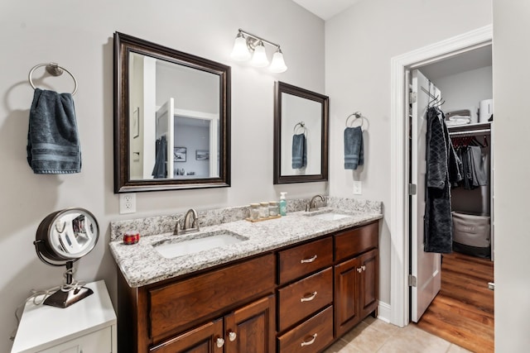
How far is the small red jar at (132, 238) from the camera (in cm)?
133.5
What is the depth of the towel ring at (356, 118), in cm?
233.4
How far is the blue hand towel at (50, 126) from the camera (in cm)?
115.3
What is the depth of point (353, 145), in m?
2.260
